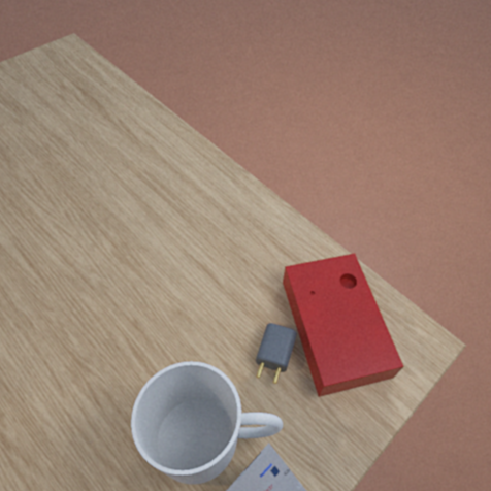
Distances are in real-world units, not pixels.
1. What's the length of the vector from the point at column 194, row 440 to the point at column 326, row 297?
20.8 centimetres
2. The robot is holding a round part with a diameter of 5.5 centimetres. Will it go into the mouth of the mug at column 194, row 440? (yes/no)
yes
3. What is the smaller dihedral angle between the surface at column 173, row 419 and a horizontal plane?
1°
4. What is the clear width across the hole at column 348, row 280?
2.1 centimetres
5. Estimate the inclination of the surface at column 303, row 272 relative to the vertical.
90°
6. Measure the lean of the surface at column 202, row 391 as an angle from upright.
2°
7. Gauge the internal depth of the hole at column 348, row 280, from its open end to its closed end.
1.2 centimetres
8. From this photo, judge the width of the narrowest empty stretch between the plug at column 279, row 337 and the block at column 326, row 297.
0.6 centimetres
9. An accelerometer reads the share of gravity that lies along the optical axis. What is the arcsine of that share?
56°
